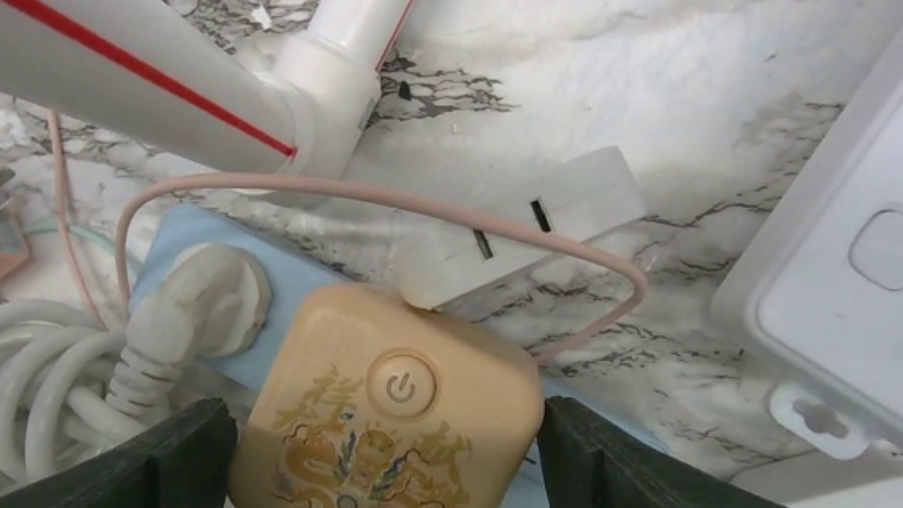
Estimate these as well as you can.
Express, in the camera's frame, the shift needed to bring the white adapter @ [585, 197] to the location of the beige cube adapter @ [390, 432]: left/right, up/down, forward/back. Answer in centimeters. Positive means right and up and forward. -3.9, -4.7, 0.2
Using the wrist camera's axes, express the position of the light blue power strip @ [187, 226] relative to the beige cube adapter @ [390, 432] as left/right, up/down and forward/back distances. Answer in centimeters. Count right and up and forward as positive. -6.7, 5.4, 7.1
